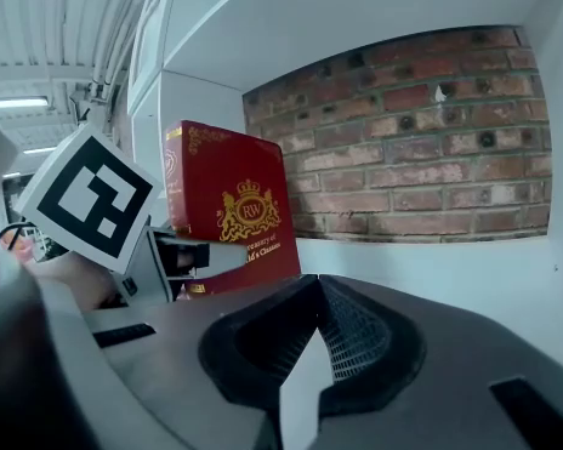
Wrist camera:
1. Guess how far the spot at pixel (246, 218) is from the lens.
The spot at pixel (246, 218) sits about 233 mm away.
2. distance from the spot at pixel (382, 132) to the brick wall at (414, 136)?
I'd say 72 mm.
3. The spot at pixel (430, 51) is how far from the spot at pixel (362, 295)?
About 487 mm apart.
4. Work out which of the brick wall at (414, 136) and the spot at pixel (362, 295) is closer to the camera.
The spot at pixel (362, 295) is nearer the lens.
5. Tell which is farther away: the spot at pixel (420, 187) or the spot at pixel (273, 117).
The spot at pixel (273, 117), it's more distant.
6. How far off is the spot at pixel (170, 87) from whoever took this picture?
Roughly 298 mm.
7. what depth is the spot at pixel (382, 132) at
Estimated at 332 mm.
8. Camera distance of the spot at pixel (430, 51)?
Around 196 mm.
